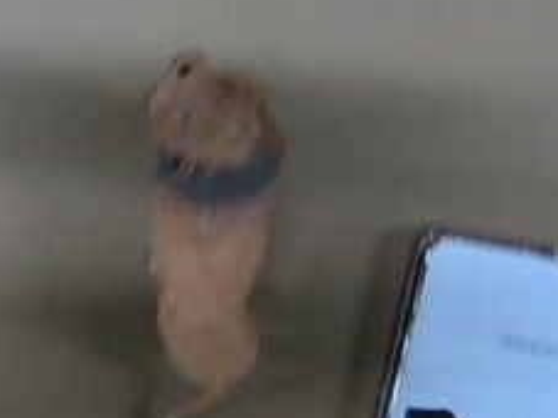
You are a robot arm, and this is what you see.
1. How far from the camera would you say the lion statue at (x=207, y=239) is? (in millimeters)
236 millimeters
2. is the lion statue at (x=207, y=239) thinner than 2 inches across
yes
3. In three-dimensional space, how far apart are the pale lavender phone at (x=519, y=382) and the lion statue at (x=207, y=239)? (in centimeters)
13.1 centimeters
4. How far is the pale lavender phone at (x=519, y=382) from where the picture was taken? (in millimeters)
299 millimeters
